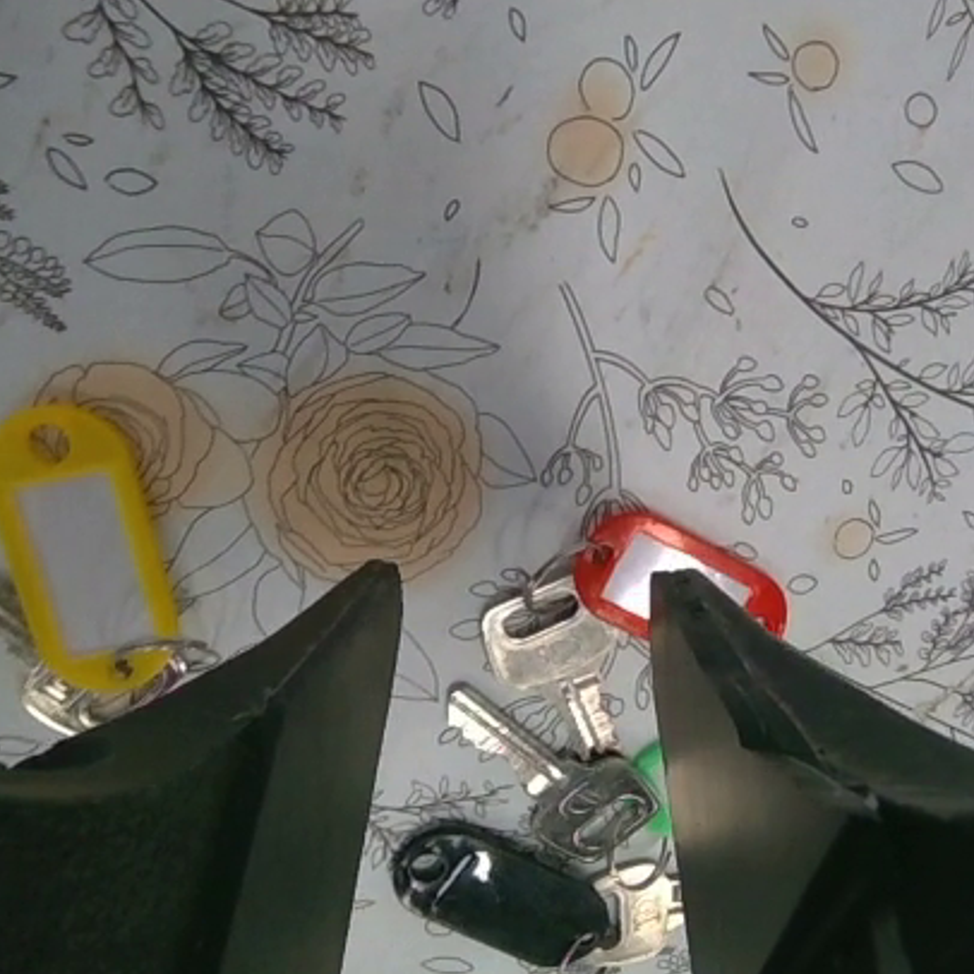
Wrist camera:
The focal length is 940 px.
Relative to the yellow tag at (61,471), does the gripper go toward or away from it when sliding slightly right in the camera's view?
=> away from
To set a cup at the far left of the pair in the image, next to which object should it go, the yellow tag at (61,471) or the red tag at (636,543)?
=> the yellow tag
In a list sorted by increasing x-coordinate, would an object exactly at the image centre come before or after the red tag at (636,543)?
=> before
